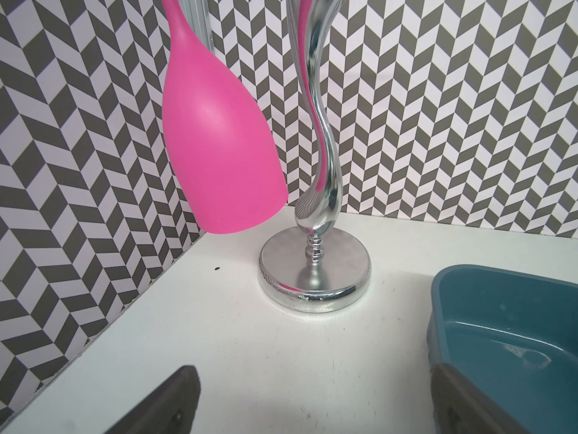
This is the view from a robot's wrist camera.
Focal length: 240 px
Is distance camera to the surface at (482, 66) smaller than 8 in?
No
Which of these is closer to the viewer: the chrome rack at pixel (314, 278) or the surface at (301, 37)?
The surface at (301, 37)
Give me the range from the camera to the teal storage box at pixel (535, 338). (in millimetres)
Roughly 219 mm
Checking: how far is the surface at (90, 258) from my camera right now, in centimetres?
Roughly 29.6 cm
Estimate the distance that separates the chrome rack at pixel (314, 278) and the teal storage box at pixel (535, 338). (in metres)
Roughly 0.223 m
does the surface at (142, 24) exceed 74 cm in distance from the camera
No
